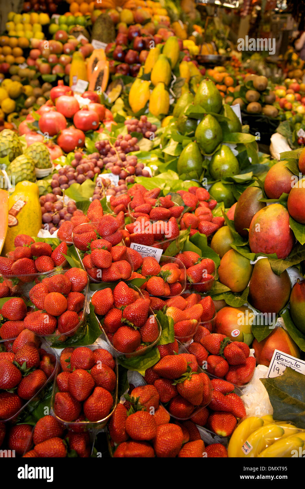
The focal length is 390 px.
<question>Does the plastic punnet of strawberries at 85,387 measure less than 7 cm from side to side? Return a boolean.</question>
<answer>False</answer>
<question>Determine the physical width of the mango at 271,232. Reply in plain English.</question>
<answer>Measured across, the mango at 271,232 comes to 9.8 cm.</answer>
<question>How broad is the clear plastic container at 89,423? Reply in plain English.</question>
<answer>From the image, the width of the clear plastic container at 89,423 is estimated at 13.3 cm.</answer>
